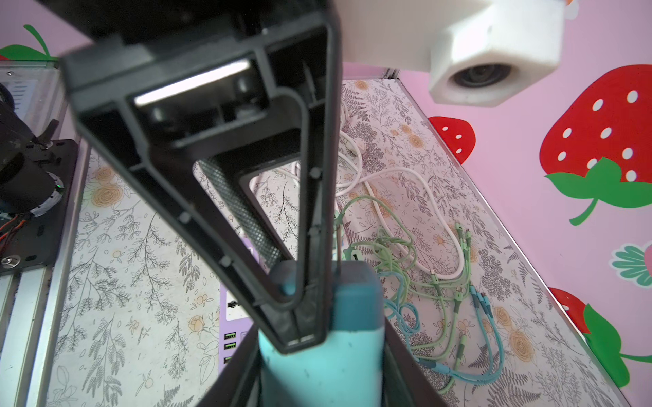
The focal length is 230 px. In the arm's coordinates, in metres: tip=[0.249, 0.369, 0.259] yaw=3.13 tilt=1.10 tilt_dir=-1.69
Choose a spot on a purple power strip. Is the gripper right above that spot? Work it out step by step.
Purple power strip: pixel (236, 324)
Going straight down, the gripper lands at: (280, 359)
Gap right in the image ≈ -0.058 m
Gap up in the image ≈ 0.030 m
Image right, in the arm's axes = (cos(yaw), sin(yaw)) = (cos(3.13), sin(3.13)) = (-1.000, 0.012)
Image up, in the arm's axes = (-sin(yaw), cos(yaw)) = (-0.012, -1.000)
Move = gap right * image right + gap up * image up = -0.058 * (-1.000, 0.012) + 0.030 * (-0.012, -1.000) = (0.058, -0.031) m
New position = tip + move = (0.249, 0.369) + (0.058, -0.031) = (0.307, 0.338) m
Length of the move = sqrt(0.058^2 + (-0.031)^2) = 0.066 m
Lined up (within 0.02 m)? 0.066 >= 0.02, so no
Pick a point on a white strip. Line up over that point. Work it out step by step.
White strip: pixel (236, 66)
Going straight down, the gripper lands at: (280, 359)
Gap right in the image ≈ -0.036 m
Gap up in the image ≈ 0.032 m
Image right, in the arm's axes = (cos(yaw), sin(yaw)) = (cos(3.13), sin(3.13)) = (-1.000, 0.012)
Image up, in the arm's axes = (-sin(yaw), cos(yaw)) = (-0.012, -1.000)
Move = gap right * image right + gap up * image up = -0.036 * (-1.000, 0.012) + 0.032 * (-0.012, -1.000) = (0.036, -0.032) m
New position = tip + move = (0.249, 0.369) + (0.036, -0.032) = (0.285, 0.337) m
Length of the move = sqrt(0.036^2 + (-0.032)^2) = 0.048 m
Already lined up (within 0.02 m)? 0.048 >= 0.02, so no
